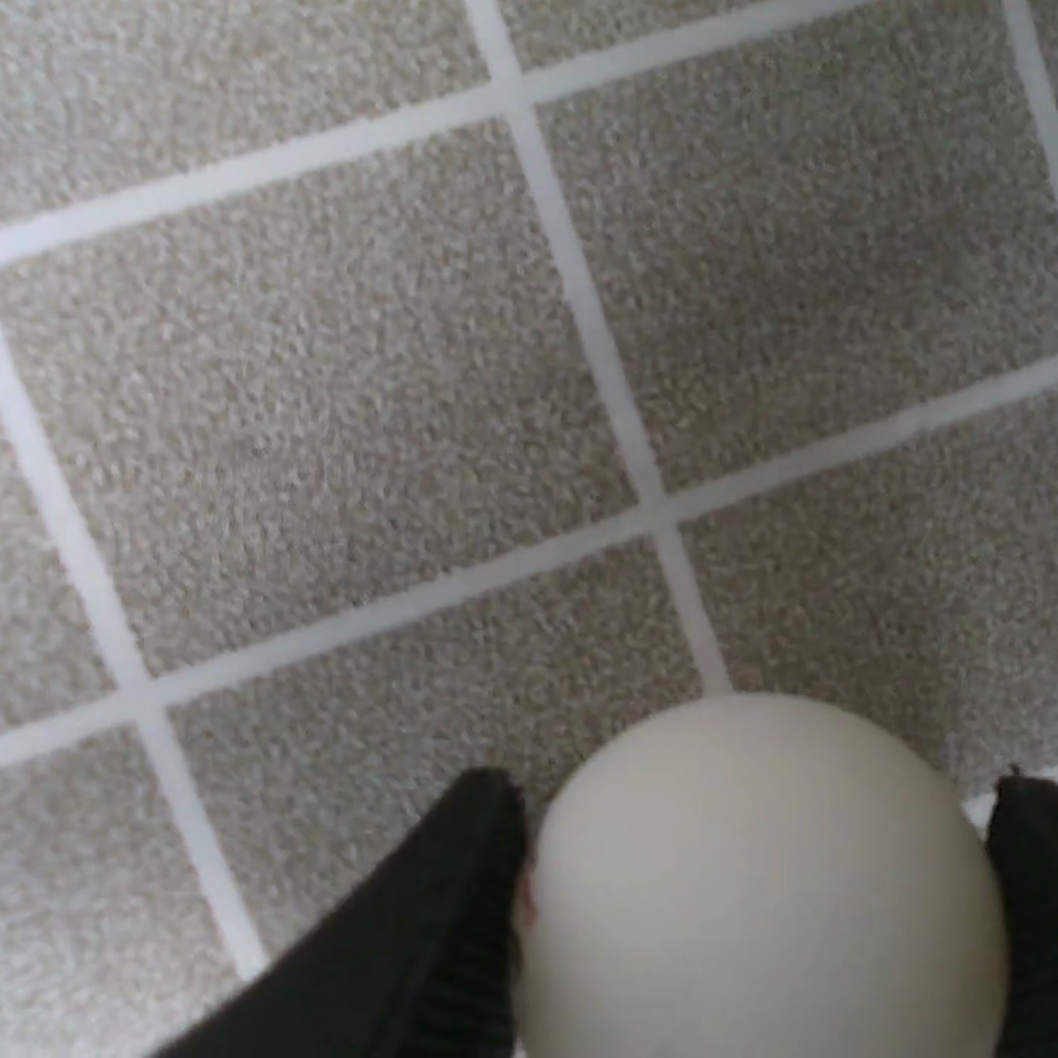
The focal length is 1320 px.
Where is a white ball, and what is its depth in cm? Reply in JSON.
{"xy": [763, 901], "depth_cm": 9.2}
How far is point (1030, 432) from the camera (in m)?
0.13
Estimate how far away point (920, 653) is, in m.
0.13
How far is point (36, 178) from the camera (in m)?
0.11
